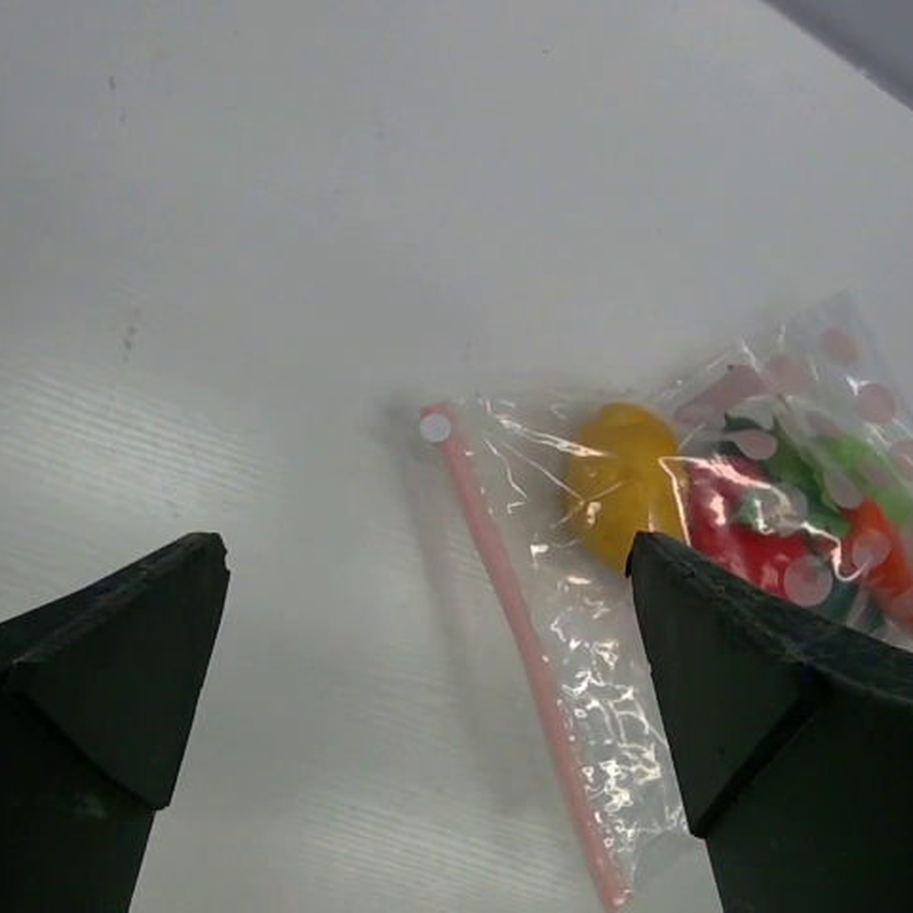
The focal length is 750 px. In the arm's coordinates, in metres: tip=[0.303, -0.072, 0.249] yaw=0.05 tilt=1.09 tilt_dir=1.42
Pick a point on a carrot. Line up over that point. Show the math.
Carrot: pixel (893, 581)
Spot straight below the gripper: (279, 573)
Error right in the picture: about 0.322 m
Error up in the picture: about -0.007 m
Picture right, in the arm's axes = (cos(yaw), sin(yaw)) = (cos(0.05), sin(0.05)) = (0.999, 0.050)
Picture up, in the arm's axes = (-sin(yaw), cos(yaw)) = (-0.050, 0.999)
Move = error right * picture right + error up * picture up = 0.322 * (0.999, 0.050) + (-0.007) * (-0.050, 0.999) = (0.322, 0.009) m
Target = tip + move = (0.303, -0.072) + (0.322, 0.009) = (0.625, -0.063) m
Distance to move = sqrt(0.322^2 + 0.009^2) = 0.322 m
Lined up already (within 0.02 m)? 0.322 >= 0.02, so no
